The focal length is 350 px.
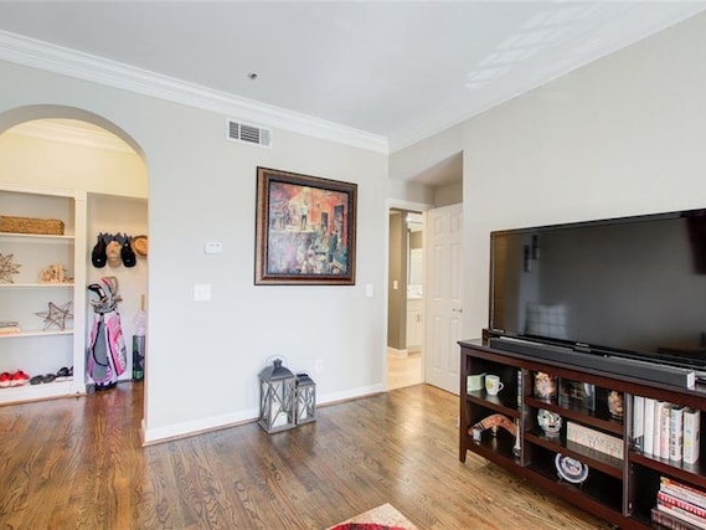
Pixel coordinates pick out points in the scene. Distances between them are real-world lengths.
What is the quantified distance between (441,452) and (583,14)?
294cm

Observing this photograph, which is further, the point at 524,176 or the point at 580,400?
the point at 524,176

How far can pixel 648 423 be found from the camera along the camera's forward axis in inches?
65.7

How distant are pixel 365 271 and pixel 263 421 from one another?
1751 mm

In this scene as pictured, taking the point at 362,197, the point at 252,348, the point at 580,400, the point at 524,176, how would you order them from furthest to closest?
the point at 362,197
the point at 252,348
the point at 524,176
the point at 580,400

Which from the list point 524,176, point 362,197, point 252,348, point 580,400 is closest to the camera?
point 580,400

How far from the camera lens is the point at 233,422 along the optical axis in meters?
3.03

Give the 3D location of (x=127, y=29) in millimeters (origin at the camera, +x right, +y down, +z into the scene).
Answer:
(-1389, -1449, 2164)

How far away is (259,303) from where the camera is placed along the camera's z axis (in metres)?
3.19

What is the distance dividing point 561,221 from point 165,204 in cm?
289

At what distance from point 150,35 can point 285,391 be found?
8.96 ft

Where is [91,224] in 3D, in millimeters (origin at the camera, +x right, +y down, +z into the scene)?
(-2966, -462, 3985)

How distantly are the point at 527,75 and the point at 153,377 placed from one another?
3.58 metres

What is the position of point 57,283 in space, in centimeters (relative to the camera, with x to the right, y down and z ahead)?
(-301, 19, 359)

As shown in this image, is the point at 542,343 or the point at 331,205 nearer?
the point at 542,343

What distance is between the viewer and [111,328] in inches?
152

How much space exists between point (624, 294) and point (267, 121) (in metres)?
2.96

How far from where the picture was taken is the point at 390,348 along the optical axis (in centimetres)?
574

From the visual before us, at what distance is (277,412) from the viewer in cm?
295

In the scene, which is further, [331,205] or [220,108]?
[331,205]

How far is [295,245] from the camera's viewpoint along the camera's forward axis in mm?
3345

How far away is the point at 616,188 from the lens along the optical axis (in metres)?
2.11

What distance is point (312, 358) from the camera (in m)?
3.46
